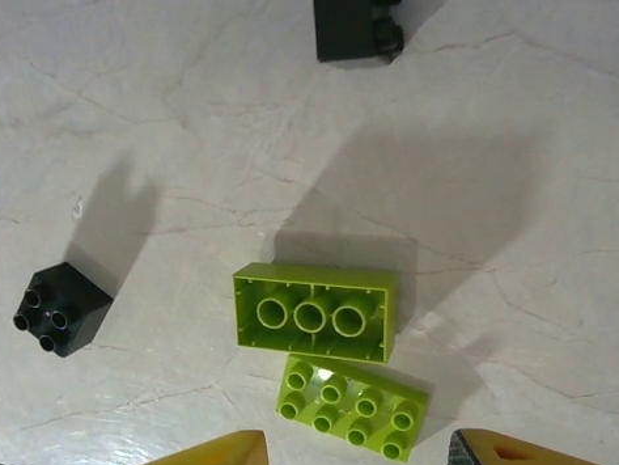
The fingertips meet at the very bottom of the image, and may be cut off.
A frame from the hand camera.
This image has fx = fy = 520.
Question: I need the approach-axis distance from the fingertips to the small black cube at (62, 308). I need it in inches. Digits only.
Answer: 5.2

Question: Determine whether the green brick at (326, 313) is positioned to the right of the gripper in the frame. (Y/N)
Answer: N

Question: Side offset from my fingertips to the small black cube at (62, 308) in inches?
Answer: 5.3 left

Question: Along the direction of approach, how far does the green brick at (326, 313) lie ahead of the tips in inches? Digits only.
Answer: 4.1

